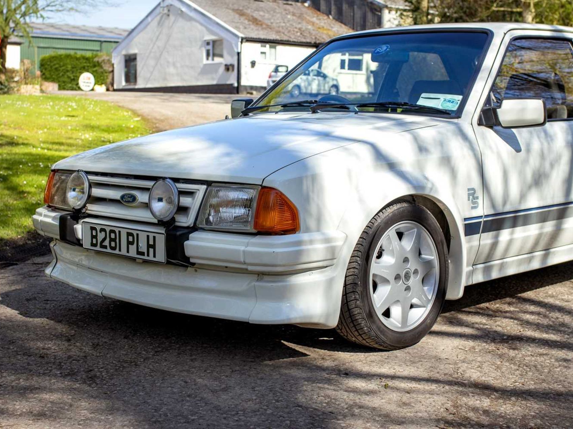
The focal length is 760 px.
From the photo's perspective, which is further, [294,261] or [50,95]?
[50,95]

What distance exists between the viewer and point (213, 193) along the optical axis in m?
3.37

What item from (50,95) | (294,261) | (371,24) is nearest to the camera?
(294,261)

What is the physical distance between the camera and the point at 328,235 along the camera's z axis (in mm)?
3292

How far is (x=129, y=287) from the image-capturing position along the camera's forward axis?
363 centimetres

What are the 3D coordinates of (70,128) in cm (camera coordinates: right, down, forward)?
(-432, -173, 1509)

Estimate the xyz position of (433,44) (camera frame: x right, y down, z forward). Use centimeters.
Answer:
(89, -103, 458)

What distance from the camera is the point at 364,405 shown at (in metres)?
3.04

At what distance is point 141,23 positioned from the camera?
4406 cm

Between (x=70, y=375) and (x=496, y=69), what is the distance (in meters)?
2.82

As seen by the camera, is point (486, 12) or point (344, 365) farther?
point (486, 12)

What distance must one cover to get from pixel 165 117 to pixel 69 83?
3029 cm

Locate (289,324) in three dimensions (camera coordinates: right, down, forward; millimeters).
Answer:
(18, 594, 4071)

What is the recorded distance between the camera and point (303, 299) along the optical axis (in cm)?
329

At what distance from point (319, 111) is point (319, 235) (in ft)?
4.76

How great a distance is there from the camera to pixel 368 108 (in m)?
4.42

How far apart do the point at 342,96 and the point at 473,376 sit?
2.03m

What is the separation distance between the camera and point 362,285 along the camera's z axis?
3.47 meters

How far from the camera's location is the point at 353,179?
3411mm

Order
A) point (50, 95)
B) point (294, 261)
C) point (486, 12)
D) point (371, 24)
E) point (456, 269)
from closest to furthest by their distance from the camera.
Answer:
point (294, 261), point (456, 269), point (486, 12), point (50, 95), point (371, 24)

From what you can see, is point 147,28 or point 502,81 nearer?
point 502,81

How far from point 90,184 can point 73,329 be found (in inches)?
31.4

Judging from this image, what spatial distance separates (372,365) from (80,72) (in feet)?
149
